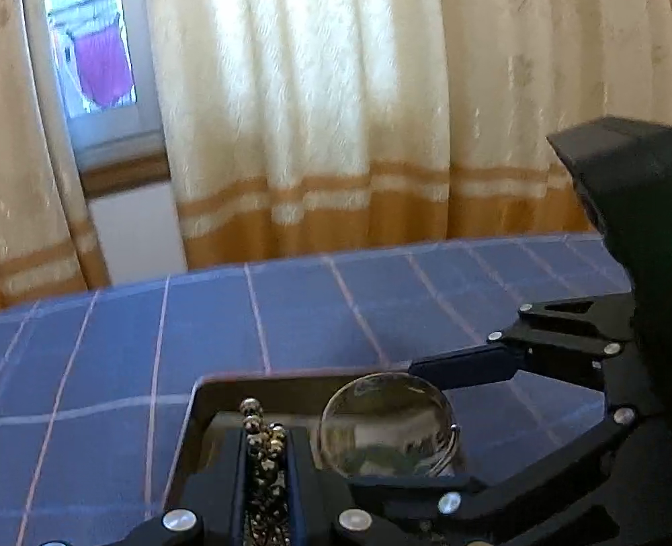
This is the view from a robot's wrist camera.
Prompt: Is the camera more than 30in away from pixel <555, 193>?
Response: yes

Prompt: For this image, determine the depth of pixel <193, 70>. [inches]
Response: 24.3

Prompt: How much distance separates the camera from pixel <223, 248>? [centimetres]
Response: 77.5

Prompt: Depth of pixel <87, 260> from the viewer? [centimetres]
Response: 69.6

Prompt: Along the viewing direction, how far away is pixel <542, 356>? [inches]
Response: 6.3

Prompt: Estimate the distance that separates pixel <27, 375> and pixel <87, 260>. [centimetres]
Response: 46.8

